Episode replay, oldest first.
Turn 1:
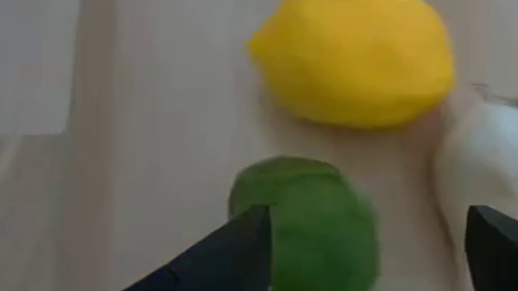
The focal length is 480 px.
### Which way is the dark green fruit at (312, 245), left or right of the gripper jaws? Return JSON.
{"value": "left"}

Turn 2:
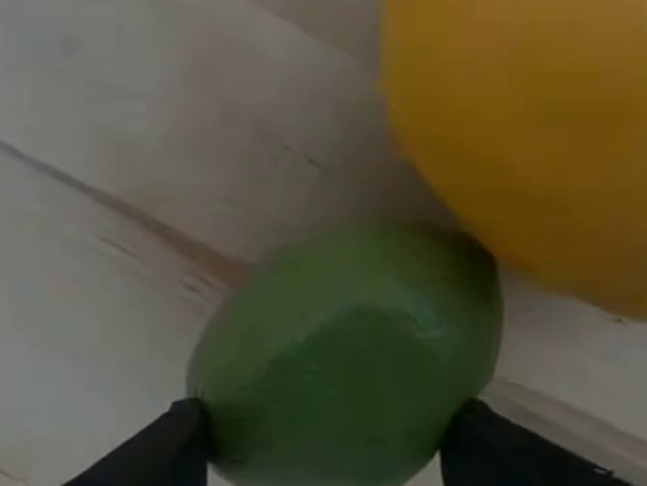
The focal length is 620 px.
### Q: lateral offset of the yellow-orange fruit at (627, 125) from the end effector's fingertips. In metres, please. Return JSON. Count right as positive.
{"right_m": 0.030}

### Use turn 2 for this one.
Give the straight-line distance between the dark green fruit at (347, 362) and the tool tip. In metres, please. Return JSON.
{"value_m": 0.019}

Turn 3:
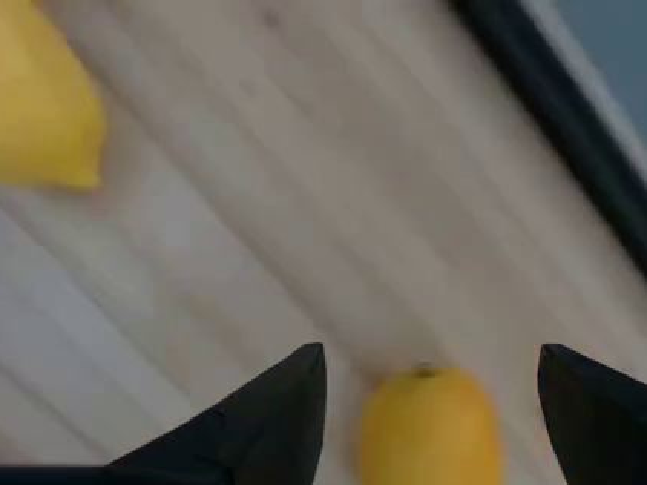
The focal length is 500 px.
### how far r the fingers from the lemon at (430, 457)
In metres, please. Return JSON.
{"value_m": 0.076}

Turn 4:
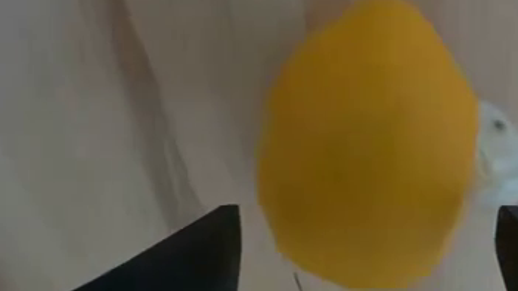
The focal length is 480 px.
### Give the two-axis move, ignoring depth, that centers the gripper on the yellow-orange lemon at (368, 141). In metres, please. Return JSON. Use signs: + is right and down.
{"right_m": -0.002, "down_m": -0.019}

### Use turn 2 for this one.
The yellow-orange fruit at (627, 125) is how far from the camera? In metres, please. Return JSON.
{"value_m": 0.070}

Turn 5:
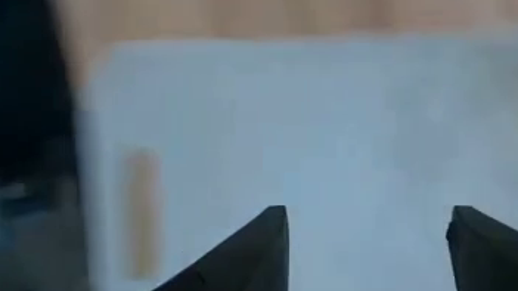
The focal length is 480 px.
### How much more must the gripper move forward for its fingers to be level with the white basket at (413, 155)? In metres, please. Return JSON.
{"value_m": 0.103}

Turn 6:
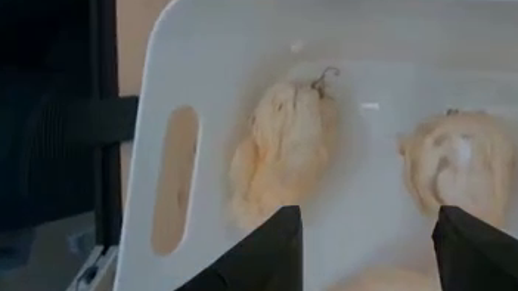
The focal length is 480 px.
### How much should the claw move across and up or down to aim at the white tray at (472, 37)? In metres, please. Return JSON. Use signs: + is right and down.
{"right_m": 0.048, "down_m": -0.027}

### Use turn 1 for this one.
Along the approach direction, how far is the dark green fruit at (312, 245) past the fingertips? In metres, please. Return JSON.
{"value_m": 0.015}

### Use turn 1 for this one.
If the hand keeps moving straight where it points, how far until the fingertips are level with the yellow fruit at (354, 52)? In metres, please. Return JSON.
{"value_m": 0.050}

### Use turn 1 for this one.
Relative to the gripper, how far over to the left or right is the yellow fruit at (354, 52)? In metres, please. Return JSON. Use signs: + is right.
{"right_m": -0.003}

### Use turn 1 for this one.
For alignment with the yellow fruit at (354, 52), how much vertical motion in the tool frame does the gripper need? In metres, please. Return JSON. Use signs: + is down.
{"down_m": -0.030}

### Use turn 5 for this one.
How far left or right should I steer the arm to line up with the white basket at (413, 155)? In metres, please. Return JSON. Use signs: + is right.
{"right_m": 0.027}

